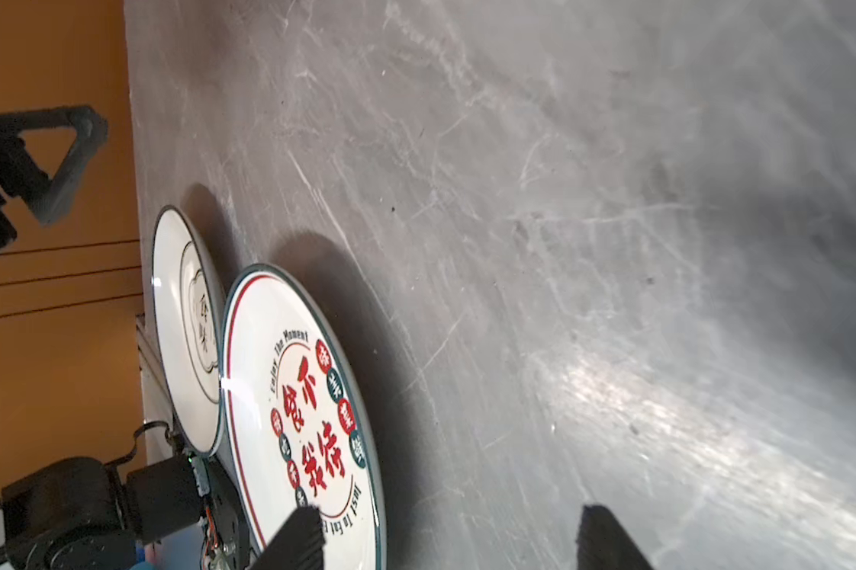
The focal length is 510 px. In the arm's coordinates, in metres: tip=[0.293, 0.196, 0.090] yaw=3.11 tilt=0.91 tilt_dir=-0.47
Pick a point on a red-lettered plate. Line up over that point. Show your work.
Red-lettered plate: at (304, 454)
Going straight down, the gripper lands at: (649, 407)
Gap right in the image ≈ -0.214 m
Gap up in the image ≈ -0.099 m
Image right, in the arm's axes = (cos(yaw), sin(yaw)) = (cos(3.11), sin(3.11)) = (-1.000, 0.032)
Image up, in the arm's axes = (-sin(yaw), cos(yaw)) = (-0.032, -1.000)
Move = gap right · image right + gap up · image up = -0.214 · (-1.000, 0.032) + (-0.099) · (-0.032, -1.000) = (0.217, 0.092) m
New position = tip + move = (0.293, 0.196) + (0.217, 0.092) = (0.510, 0.288) m
Length of the move = √(0.217² + 0.092²) = 0.236 m
Lined up before the move (within 0.02 m)? 0.236 ≥ 0.02, so no
